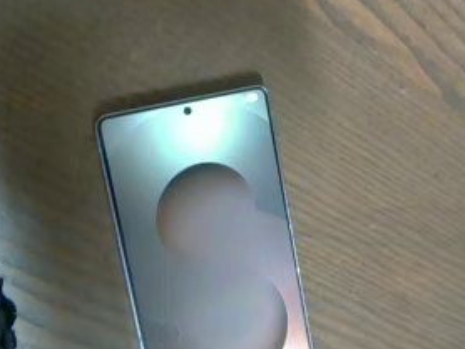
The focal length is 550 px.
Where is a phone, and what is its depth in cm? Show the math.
Pixel: (188, 149)
Edge pixels: (127, 281), (295, 250)
Size in pixels = √((295 - 127)² + (281 - 250)²) = 171 px
Physical size ≈ 7.7 cm
Depth = focal length × physical size / size in pixels = 550 × 7.7 / 171 = 24.8 cm
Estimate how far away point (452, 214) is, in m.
0.315
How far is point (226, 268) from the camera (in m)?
0.242
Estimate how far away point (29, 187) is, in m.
0.212
